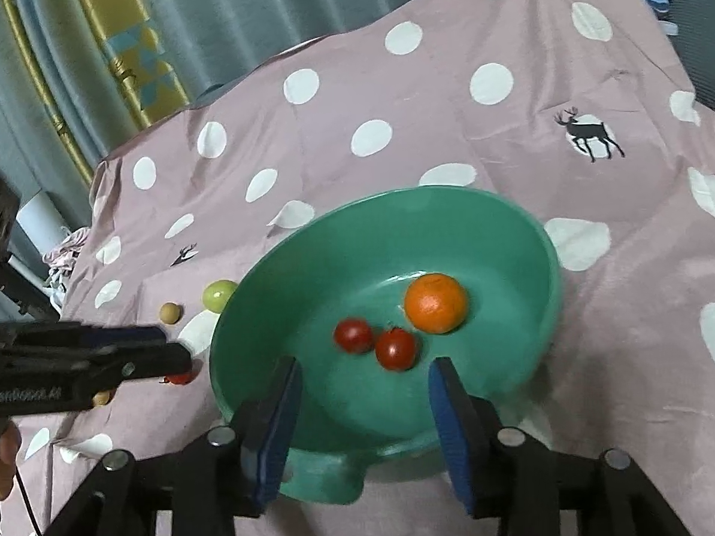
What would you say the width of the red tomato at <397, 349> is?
About 1.1 in.
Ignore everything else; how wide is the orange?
About 1.7 in.
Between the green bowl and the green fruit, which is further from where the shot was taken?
The green fruit.
